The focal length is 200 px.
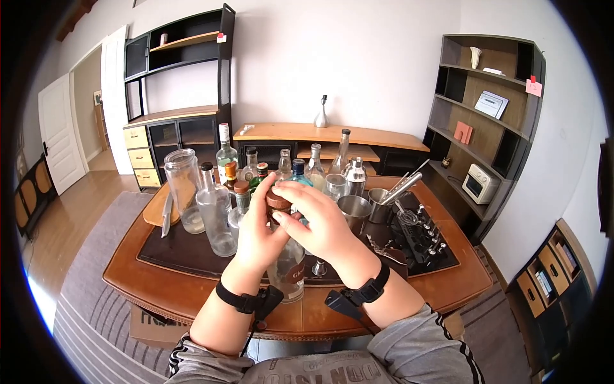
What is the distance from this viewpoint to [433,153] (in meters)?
1.999

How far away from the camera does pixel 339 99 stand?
1881 mm

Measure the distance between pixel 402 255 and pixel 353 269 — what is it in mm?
377

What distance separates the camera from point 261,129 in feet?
5.307

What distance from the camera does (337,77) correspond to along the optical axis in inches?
65.03

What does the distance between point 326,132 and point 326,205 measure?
5.434 feet

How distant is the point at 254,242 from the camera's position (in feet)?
0.834

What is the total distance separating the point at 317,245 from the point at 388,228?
0.507m

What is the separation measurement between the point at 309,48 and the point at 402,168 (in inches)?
54.71

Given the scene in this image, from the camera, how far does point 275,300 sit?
300 millimetres

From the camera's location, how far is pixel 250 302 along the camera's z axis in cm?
25.5

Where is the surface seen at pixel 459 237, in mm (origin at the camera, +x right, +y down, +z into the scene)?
(602, 210, 637)

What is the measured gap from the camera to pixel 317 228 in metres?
0.253

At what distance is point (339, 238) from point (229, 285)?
0.596 feet

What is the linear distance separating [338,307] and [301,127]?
1.676 m

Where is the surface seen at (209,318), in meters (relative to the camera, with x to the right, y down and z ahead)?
(-0.164, 0.205, 0.223)

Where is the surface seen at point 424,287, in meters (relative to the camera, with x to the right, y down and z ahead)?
(0.325, 0.298, 0.458)

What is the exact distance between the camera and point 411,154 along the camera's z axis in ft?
5.899
